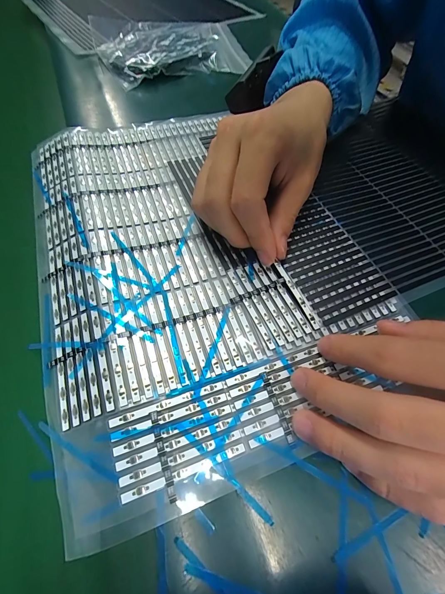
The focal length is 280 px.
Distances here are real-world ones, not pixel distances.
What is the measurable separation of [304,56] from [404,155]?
0.533ft

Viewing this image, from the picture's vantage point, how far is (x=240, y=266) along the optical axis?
200 millimetres

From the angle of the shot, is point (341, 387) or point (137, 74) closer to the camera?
point (341, 387)

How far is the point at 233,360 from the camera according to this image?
0.546ft

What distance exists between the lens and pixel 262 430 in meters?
0.15

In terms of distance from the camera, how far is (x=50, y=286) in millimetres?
190

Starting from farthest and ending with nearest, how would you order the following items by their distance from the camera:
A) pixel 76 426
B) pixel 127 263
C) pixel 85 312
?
pixel 127 263
pixel 85 312
pixel 76 426

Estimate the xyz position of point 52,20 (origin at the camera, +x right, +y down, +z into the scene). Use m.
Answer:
(-0.234, -0.379, 0.388)

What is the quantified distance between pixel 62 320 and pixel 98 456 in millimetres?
84

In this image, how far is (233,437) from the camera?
145 mm

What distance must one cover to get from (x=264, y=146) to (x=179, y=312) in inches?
4.36

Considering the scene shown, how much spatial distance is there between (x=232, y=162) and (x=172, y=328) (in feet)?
0.36

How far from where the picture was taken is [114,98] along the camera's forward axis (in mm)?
307

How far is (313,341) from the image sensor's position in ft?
0.58

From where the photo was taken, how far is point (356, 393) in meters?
0.13

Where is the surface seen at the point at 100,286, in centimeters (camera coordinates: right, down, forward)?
(-7.7, -0.7, 17.9)

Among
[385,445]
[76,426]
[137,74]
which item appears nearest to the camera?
[385,445]

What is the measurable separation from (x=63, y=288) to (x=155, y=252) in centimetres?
6.4

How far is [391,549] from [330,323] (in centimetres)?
11.1

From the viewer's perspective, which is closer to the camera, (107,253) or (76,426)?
(76,426)

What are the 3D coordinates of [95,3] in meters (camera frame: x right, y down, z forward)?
(-0.217, -0.501, 0.483)

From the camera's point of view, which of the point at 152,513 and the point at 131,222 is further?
the point at 131,222

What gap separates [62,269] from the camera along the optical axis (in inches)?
7.51
